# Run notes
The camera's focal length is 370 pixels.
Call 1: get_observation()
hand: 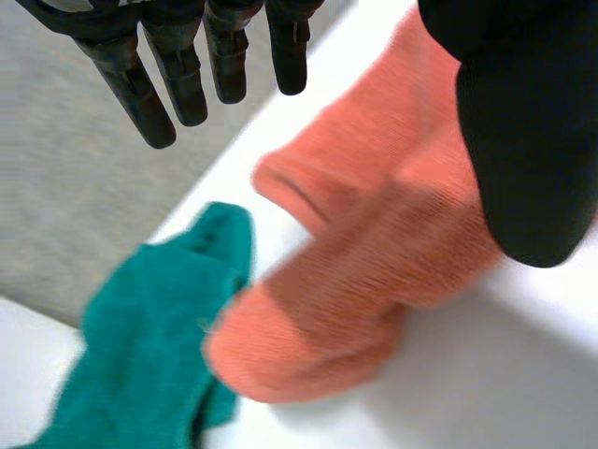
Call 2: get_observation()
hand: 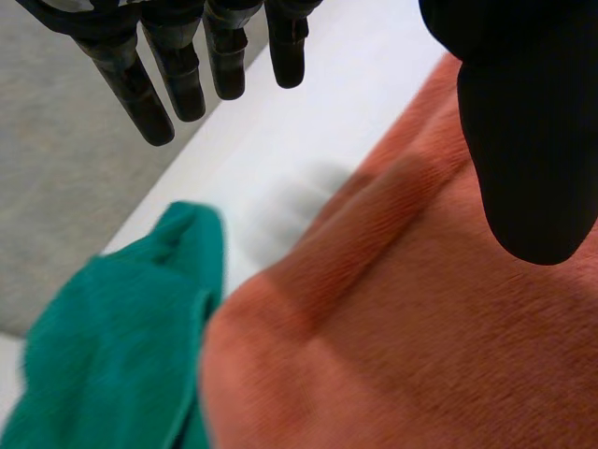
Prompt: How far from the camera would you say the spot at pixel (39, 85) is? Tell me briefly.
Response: The spot at pixel (39, 85) sits about 0.445 m away.

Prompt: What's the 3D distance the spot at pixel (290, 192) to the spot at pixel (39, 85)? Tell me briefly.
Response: Approximately 0.379 m.

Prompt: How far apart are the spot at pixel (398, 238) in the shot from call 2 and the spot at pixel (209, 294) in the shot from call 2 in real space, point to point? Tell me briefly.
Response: Roughly 0.138 m.

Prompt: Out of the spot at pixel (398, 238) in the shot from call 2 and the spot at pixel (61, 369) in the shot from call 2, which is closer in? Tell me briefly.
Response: I'd say the spot at pixel (398, 238) in the shot from call 2.

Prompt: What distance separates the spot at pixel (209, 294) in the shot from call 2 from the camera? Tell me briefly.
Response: I'd say 0.255 m.

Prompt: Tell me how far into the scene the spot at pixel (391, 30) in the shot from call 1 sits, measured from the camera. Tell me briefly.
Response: 0.442 m or so.

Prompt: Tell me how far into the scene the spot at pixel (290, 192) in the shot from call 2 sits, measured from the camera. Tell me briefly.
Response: That's 0.287 m.

